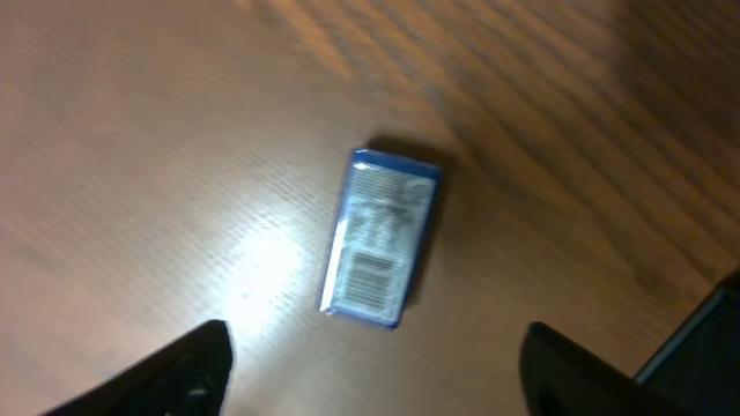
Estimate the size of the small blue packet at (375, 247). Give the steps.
True size ~ 7.5 cm
Opposite edges: (359, 318), (397, 156)
Size in pixels = sqrt((397 - 359)**2 + (318 - 156)**2) = 166 px
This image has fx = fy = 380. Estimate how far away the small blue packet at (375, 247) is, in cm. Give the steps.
Depth = focal length * true size / size in pixels = 380 * 7.5 / 166 = 17.2 cm
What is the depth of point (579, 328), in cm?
18.3
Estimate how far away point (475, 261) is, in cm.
18.4
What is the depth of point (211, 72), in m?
0.187
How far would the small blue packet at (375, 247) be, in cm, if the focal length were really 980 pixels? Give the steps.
Depth = focal length * true size / size in pixels = 980 * 7.5 / 166 = 44.3 cm
